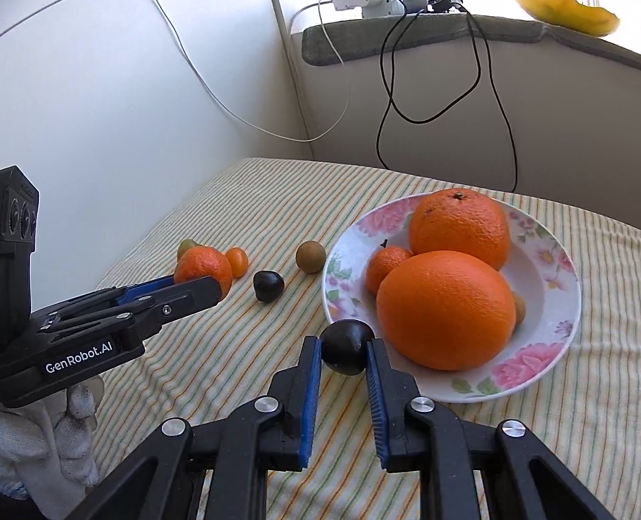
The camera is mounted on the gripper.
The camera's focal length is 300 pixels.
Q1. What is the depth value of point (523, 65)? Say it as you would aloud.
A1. twenty-eight centimetres

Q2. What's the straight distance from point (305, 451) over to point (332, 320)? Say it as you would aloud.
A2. eleven centimetres

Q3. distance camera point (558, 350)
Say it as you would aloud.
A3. twelve centimetres

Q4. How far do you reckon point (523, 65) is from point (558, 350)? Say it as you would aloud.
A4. thirty-nine centimetres

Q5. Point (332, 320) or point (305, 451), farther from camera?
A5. point (332, 320)

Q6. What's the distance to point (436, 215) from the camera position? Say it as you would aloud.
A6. eighteen centimetres

